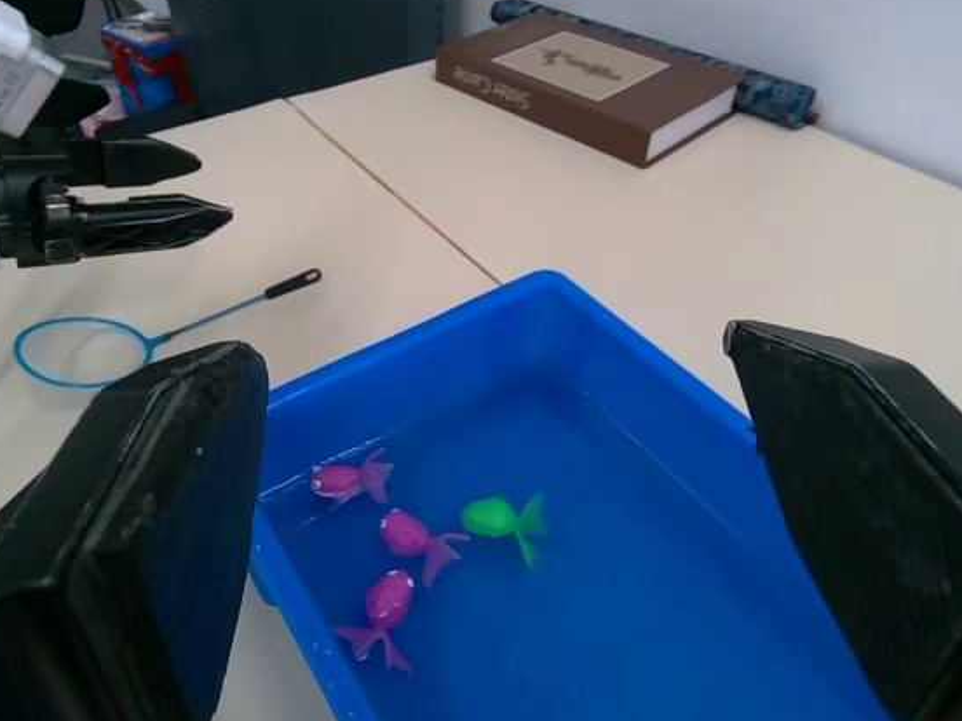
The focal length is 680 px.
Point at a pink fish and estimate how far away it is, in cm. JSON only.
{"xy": [405, 533], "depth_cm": 28.9}
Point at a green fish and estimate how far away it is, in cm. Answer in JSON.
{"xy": [490, 516], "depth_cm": 29.9}
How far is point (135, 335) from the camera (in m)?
0.418
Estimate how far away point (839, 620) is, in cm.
7.4
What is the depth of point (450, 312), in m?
0.313
